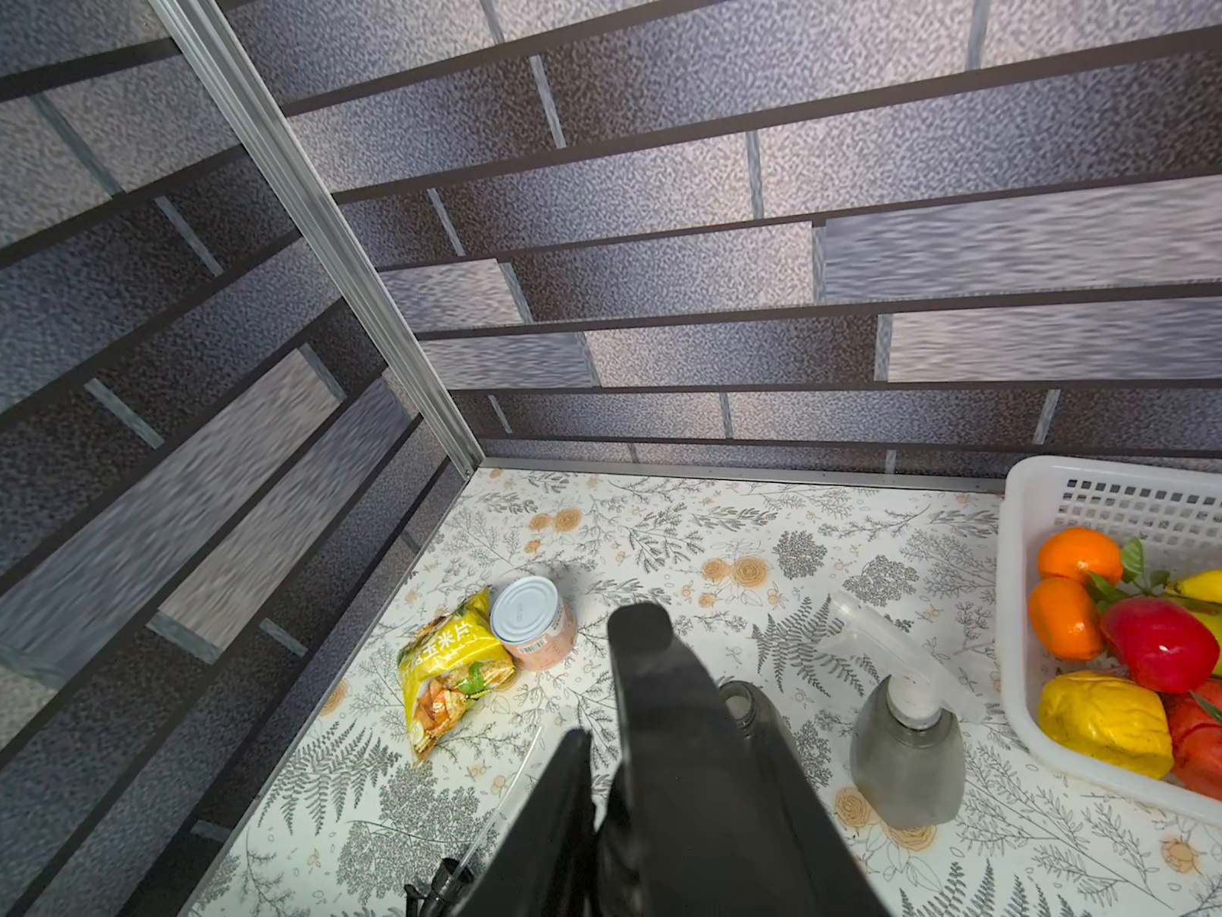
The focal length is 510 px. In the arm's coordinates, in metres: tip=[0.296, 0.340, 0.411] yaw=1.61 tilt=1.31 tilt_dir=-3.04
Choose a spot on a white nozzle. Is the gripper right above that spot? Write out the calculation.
White nozzle: pixel (905, 665)
Spot straight below the gripper: (668, 755)
Error right in the image: about 0.092 m
Error up in the image: about 0.111 m
Image right, in the arm's axes = (cos(yaw), sin(yaw)) = (cos(1.61), sin(1.61)) = (-0.039, 0.999)
Image up, in the arm's axes = (-sin(yaw), cos(yaw)) = (-0.999, -0.039)
Move = error right * image right + error up * image up = 0.092 * (-0.039, 0.999) + 0.111 * (-0.999, -0.039) = (-0.114, 0.088) m
Target = tip + move = (0.296, 0.340) + (-0.114, 0.088) = (0.182, 0.428) m
Distance to move = sqrt((-0.114)^2 + 0.088^2) = 0.144 m
Lined up (within 0.02 m)? 0.144 >= 0.02, so no
